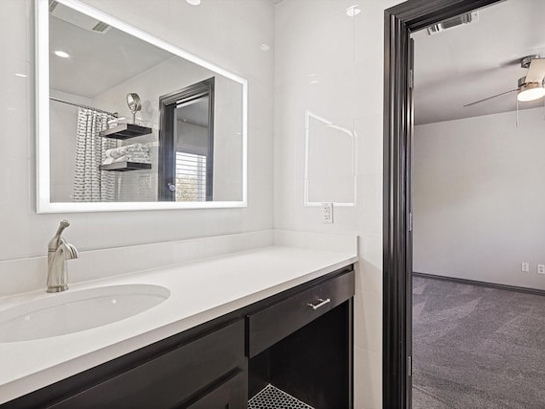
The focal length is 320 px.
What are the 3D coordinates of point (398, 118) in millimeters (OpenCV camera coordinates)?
(612, -417, 1531)

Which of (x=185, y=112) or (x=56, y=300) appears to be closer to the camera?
(x=56, y=300)

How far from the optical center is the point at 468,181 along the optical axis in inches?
179

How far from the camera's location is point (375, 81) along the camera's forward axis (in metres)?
1.62

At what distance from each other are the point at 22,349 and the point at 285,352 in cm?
146

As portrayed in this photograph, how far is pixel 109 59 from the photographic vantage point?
1.32 metres

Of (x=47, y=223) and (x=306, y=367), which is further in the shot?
(x=306, y=367)

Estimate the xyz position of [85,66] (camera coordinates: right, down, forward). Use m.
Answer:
(-0.70, -0.52, 1.24)

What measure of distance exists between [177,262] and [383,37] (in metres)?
1.49

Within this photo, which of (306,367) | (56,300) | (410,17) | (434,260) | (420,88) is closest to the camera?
(56,300)

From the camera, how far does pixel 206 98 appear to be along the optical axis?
168 centimetres

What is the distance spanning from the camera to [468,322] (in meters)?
3.00

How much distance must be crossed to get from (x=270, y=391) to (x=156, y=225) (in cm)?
122

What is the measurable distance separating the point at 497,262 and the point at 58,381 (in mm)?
5104

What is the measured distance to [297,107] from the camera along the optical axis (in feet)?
6.39

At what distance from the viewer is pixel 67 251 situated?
41.6 inches

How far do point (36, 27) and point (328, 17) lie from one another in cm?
139

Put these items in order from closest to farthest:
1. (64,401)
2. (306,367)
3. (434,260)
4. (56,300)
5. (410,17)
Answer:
(64,401) < (56,300) < (410,17) < (306,367) < (434,260)

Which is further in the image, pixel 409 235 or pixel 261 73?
pixel 261 73

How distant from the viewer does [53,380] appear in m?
0.60

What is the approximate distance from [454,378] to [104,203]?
2.26m

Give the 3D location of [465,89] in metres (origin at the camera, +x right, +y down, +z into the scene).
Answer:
(2.11, -1.25, 3.42)

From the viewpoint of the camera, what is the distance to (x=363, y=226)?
1.66 m
